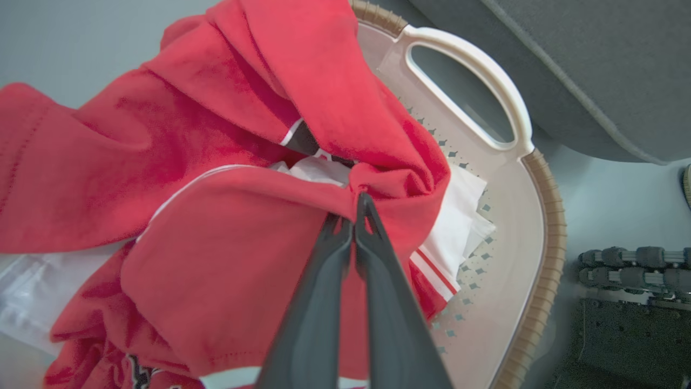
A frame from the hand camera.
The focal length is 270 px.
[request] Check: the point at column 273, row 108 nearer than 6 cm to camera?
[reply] nope
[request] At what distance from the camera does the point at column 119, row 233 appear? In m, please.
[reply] 0.137 m
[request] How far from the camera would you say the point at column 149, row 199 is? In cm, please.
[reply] 14.2 cm
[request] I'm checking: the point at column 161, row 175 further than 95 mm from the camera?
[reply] yep
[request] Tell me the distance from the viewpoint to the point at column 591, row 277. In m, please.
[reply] 0.205 m
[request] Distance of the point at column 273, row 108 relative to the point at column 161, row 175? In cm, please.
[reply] 7.2 cm
